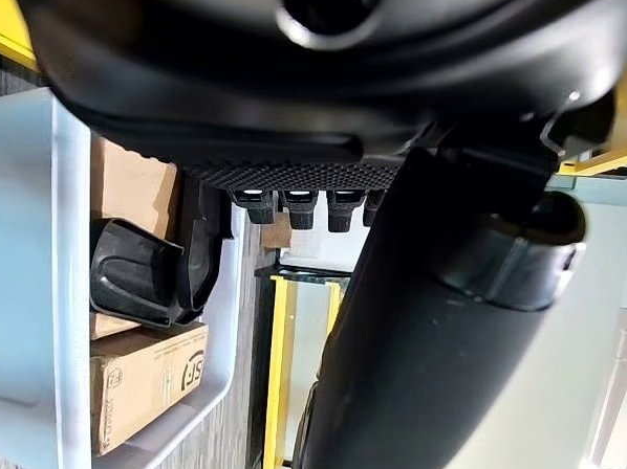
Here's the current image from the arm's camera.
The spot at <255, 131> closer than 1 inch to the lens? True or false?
false

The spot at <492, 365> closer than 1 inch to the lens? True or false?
false

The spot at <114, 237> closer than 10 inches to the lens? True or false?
false

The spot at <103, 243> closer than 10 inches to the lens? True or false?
false

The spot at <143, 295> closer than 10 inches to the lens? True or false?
false

